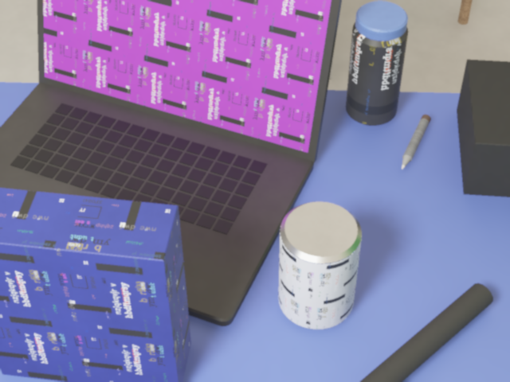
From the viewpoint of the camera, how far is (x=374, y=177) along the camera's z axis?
1.05 m

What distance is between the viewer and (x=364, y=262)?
0.97 m

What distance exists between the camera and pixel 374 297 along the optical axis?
937 millimetres

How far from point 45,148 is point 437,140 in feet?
1.47

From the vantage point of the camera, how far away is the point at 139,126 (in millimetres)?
1089

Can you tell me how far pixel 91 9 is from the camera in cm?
106.7

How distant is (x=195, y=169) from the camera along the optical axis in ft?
3.41

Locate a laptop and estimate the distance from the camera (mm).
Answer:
(181, 121), 1093 mm

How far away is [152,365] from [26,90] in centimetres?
46.5

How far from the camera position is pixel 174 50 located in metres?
1.05

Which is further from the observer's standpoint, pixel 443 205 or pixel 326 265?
pixel 443 205

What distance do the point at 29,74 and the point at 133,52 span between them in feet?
4.73

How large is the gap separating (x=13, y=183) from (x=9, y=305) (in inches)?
10.47

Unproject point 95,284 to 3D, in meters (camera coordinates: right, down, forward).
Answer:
(-0.127, 0.075, 0.752)

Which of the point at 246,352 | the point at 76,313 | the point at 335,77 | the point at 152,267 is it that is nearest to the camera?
the point at 152,267

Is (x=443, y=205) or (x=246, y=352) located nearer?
(x=246, y=352)

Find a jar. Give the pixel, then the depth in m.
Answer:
(376, 63), 1.031 m

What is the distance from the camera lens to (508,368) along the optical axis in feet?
2.89

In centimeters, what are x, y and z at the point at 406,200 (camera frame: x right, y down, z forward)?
(16.5, 1.0, 102.6)
